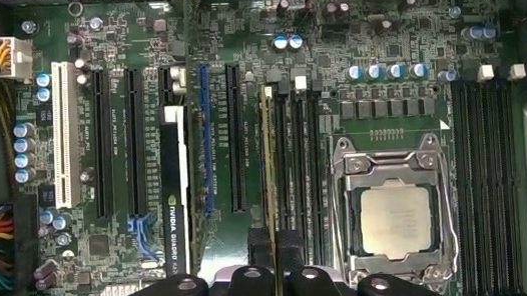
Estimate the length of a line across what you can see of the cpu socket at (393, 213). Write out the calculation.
Physical size ≈ 7.5 cm
Edges: (334, 216), (451, 212)
Size in pixels = √((451 − 334)² + (216 − 212)²) = 117 px
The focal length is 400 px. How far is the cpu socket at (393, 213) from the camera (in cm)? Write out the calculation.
Depth = focal length × physical size / size in pixels = 400 × 7.5 / 117 = 25.6 cm
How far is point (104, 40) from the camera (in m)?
0.247
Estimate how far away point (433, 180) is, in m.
0.245
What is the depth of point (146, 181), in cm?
24.2
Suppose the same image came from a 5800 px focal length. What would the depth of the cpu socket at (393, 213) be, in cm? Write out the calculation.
Depth = focal length × physical size / size in pixels = 5800 × 7.5 / 117 = 371.8 cm
